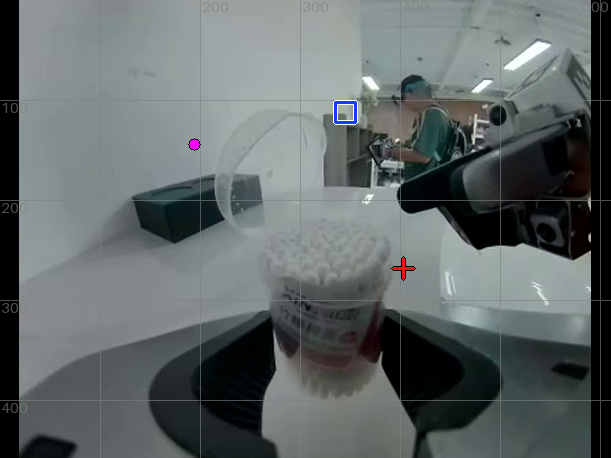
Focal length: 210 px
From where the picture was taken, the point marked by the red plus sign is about 243 mm away.
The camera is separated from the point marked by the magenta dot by 461 mm.
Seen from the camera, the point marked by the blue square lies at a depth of 1377 mm.
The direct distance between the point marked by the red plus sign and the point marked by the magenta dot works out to 520 mm.
